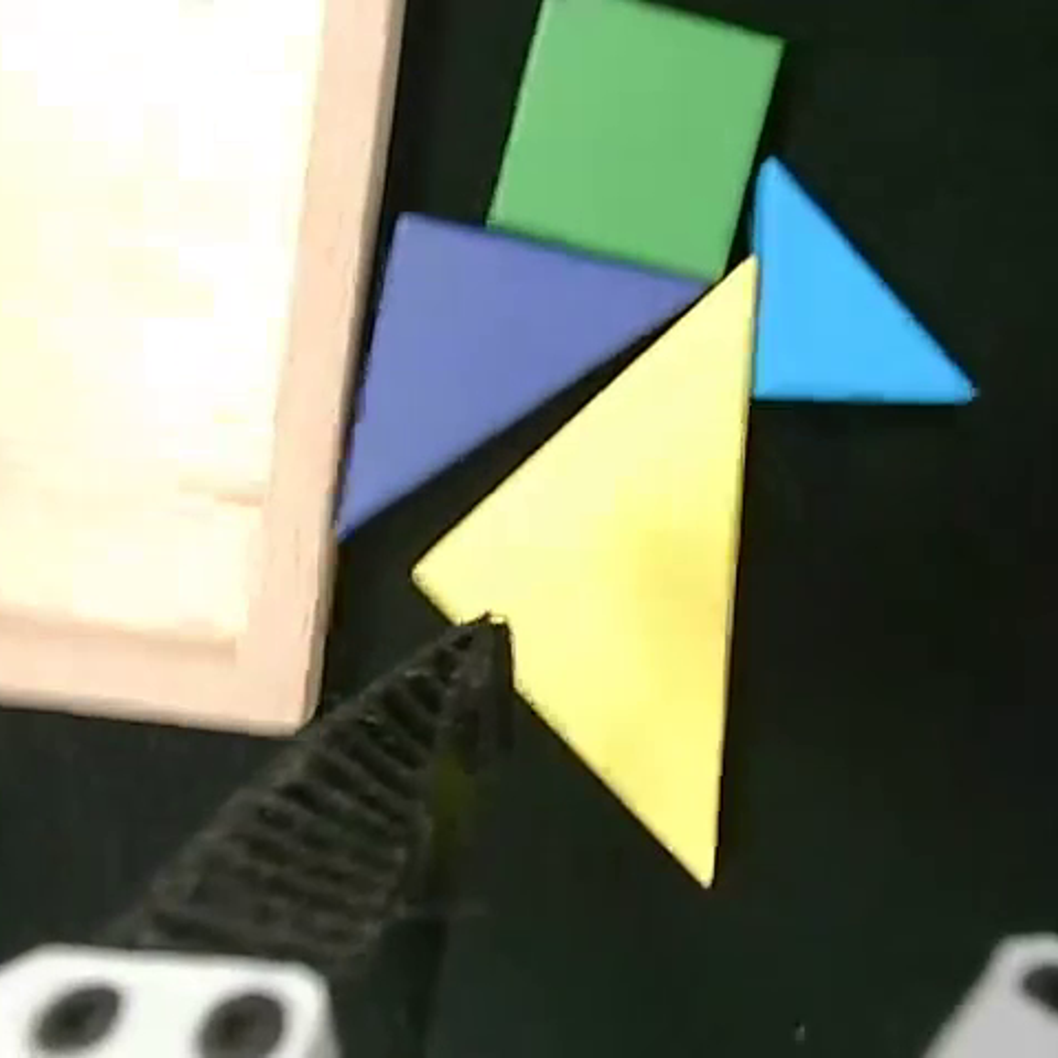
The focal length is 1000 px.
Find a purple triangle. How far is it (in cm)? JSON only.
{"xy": [481, 355], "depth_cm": 15.2}
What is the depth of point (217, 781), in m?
0.163
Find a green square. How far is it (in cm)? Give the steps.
Position in the image: (635, 133)
Edge pixels: (515, 100), (752, 163)
Apparent span = sqrt((752 - 515)^2 + (163 - 100)^2) = 245 px
Physical span: about 3.6 cm
Depth = focal length * physical span / apparent span = 1000 * 3.6 / 245 = 14.7 cm
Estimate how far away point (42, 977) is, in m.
0.074
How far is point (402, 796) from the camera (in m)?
0.097
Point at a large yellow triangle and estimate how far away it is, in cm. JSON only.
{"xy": [627, 571], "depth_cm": 15.8}
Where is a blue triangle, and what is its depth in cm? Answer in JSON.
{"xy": [834, 318], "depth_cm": 15.1}
